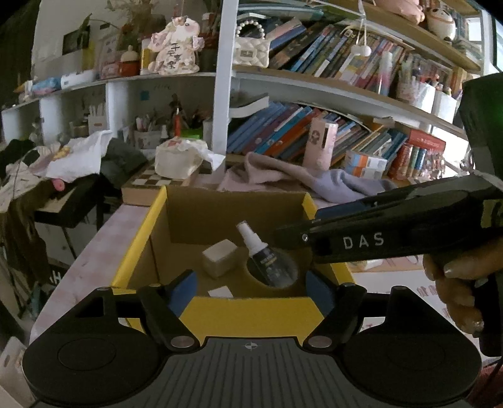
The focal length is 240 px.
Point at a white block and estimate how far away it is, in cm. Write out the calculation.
Position in the image: (220, 257)
Endpoints: (204, 268), (237, 248)
Size in the image = sqrt((237 - 204)**2 + (268 - 248)**2) = 39 px
True size ~ 6.1 cm
Depth = focal length * true size / size in the image = 240 * 6.1 / 39 = 37.5 cm
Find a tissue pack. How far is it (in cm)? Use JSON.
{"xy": [179, 160], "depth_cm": 51.5}
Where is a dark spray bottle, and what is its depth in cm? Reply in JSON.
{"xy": [267, 259], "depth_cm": 33.2}
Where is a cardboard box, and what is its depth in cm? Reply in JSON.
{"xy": [138, 248], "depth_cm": 24.6}
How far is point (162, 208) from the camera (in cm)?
34.5
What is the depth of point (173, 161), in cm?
51.5
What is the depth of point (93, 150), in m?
0.542
